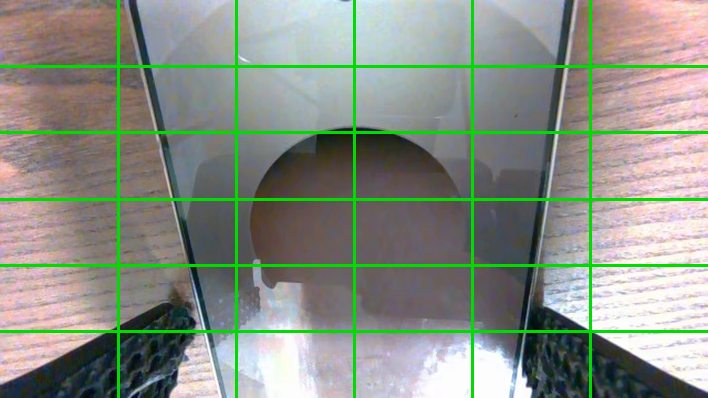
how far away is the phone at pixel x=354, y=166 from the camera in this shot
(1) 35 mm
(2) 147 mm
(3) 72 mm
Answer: (3) 72 mm
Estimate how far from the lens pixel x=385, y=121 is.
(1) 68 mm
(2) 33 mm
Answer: (1) 68 mm
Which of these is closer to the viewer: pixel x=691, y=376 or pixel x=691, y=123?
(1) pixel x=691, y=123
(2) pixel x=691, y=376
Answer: (1) pixel x=691, y=123
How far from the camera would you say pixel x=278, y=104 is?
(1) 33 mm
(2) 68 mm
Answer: (2) 68 mm
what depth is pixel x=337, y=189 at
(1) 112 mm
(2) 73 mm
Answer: (2) 73 mm
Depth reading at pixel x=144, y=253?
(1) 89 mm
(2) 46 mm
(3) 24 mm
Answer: (1) 89 mm
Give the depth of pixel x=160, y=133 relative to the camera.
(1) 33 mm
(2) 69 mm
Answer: (2) 69 mm
